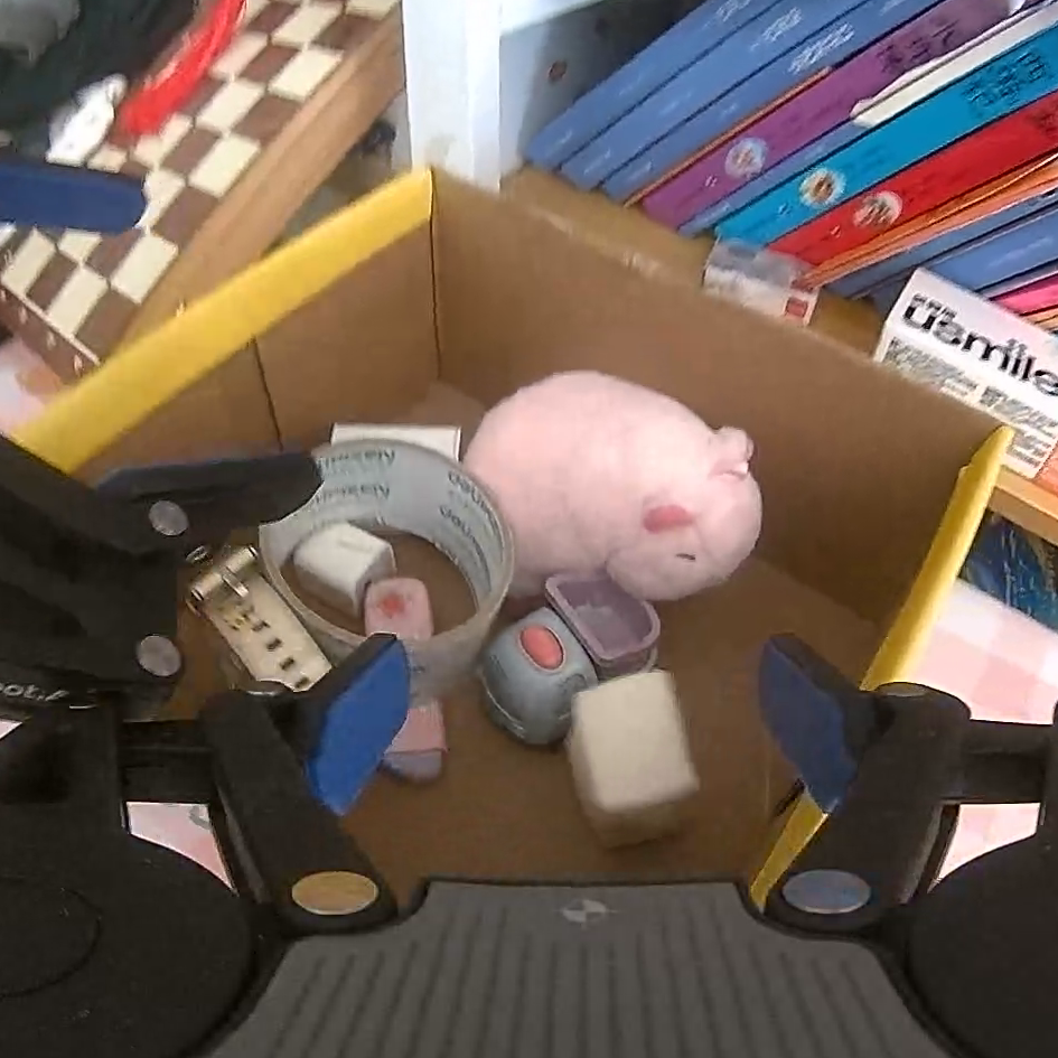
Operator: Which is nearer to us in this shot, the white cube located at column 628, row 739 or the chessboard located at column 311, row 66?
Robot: the white cube
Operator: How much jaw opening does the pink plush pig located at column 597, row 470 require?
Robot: around 9.4 centimetres
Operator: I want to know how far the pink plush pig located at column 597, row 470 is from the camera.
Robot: around 26.4 centimetres
